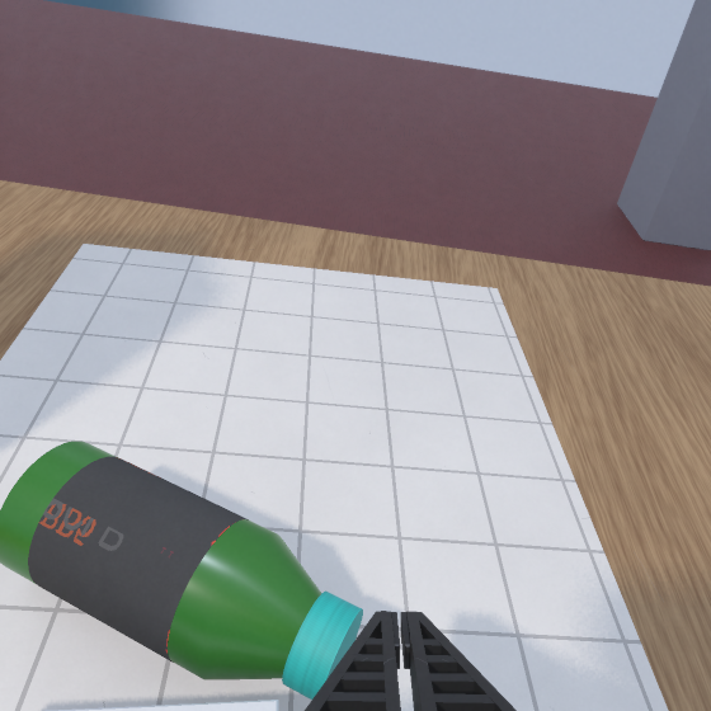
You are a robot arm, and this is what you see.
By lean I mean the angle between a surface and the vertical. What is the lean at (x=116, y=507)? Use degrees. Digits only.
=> 79
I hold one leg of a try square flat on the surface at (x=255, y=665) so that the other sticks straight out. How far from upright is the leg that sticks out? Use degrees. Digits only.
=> 84
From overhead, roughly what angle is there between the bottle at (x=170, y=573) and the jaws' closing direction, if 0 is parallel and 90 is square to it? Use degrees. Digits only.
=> 24
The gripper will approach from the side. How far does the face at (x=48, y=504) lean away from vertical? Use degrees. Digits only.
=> 59
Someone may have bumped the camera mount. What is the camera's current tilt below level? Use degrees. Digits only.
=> 35
